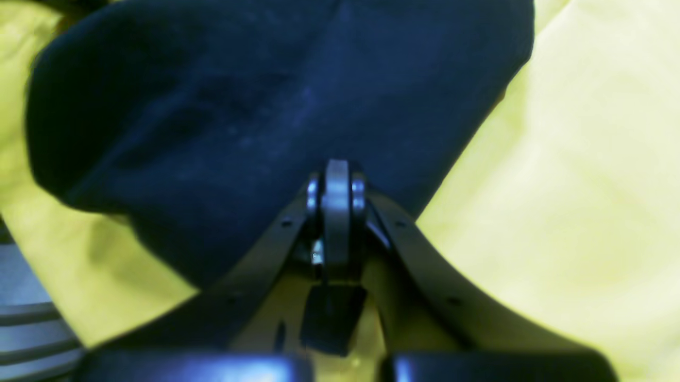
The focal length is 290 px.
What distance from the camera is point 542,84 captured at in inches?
7.72

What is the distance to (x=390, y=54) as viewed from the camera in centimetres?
18.2

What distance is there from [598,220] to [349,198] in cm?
17.8

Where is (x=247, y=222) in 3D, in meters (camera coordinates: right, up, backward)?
(-0.052, -0.017, -0.161)

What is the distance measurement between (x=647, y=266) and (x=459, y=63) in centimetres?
16.7

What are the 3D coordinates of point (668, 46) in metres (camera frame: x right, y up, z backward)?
(0.228, 0.101, -0.197)

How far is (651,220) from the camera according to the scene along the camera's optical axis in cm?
17.7

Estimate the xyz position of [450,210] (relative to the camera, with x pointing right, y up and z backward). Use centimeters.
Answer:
(6.9, -1.2, -18.3)

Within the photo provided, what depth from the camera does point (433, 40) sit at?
0.603 ft

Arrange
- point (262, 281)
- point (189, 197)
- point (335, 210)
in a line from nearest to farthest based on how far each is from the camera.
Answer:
point (262, 281), point (335, 210), point (189, 197)

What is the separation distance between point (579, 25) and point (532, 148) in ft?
0.330

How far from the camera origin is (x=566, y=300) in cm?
17.0

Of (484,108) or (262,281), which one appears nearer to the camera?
(262,281)

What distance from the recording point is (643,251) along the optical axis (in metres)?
0.173

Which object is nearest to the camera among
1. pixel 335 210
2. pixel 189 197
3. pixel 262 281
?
pixel 262 281

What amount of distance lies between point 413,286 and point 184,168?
0.152 metres

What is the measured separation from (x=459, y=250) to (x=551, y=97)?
12.2 cm

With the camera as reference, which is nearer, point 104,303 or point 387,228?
point 387,228

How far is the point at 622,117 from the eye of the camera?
190 mm

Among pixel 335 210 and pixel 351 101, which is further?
pixel 351 101

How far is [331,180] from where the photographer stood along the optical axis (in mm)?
98

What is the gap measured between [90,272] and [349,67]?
0.214 m

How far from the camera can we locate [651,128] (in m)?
0.187
